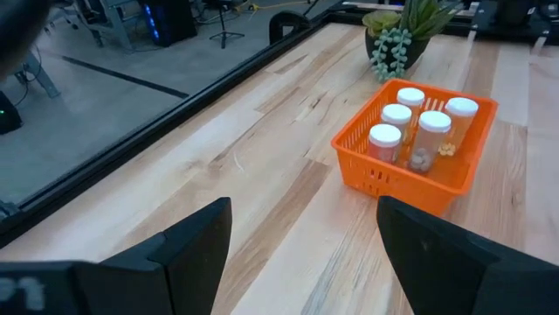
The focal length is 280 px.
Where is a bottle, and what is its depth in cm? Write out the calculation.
Location: (433, 128)
Edges: (415, 138), (440, 144)
Size in the image = √((440 − 415)² + (144 − 138)²) = 26 px
Real size ≈ 2.3 cm
Distance from the camera = focal length × real size ÷ size in the image = 280 × 2.3 ÷ 26 = 24.8 cm
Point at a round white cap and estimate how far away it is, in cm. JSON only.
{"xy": [460, 106], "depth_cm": 27.2}
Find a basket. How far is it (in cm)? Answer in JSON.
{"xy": [430, 191], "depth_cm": 21.7}
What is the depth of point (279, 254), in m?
0.240
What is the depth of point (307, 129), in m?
0.369
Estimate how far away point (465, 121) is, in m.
0.272
